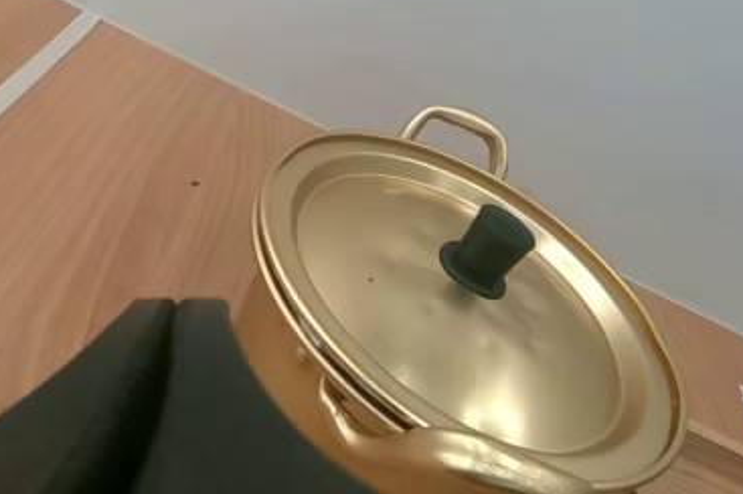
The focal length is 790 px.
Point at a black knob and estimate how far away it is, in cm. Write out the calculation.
Position in the image: (499, 239)
Opposite edges: (463, 284), (510, 212)
Span in pixels = sqrt((510 - 463)^2 + (284 - 212)^2) = 86 px
Real span ≈ 3.0 cm
Depth = focal length * real span / span in pixels = 790 * 3.0 / 86 = 27.6 cm
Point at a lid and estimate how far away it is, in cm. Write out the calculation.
Position in the image: (432, 284)
Opposite edges: (319, 138), (610, 489)
Span in pixels = sqrt((610 - 319)^2 + (489 - 138)^2) = 456 px
Real span ≈ 16.0 cm
Depth = focal length * real span / span in pixels = 790 * 16.0 / 456 = 27.7 cm
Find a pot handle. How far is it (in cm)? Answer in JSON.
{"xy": [472, 456], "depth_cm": 20.0}
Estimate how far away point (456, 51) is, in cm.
45.9
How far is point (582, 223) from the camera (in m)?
0.50
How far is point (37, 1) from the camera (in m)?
0.48
